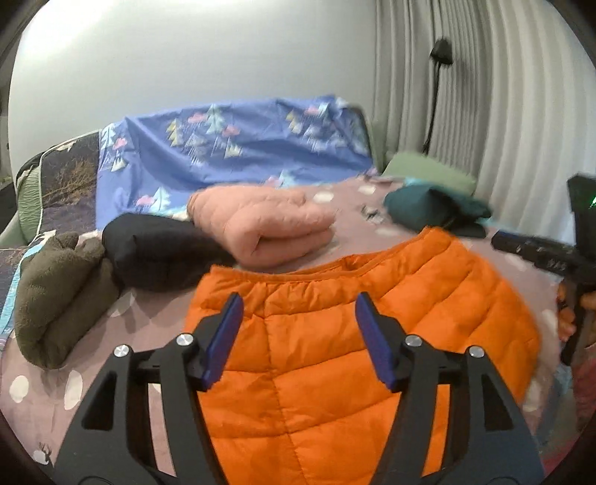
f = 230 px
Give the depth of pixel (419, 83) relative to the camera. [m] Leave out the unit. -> 1.046
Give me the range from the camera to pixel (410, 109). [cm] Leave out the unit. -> 116.9
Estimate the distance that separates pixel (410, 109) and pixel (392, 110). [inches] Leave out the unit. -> 6.8
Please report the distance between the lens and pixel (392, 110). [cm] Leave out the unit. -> 131.8
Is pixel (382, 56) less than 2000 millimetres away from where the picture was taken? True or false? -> True
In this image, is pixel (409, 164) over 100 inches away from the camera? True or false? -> False
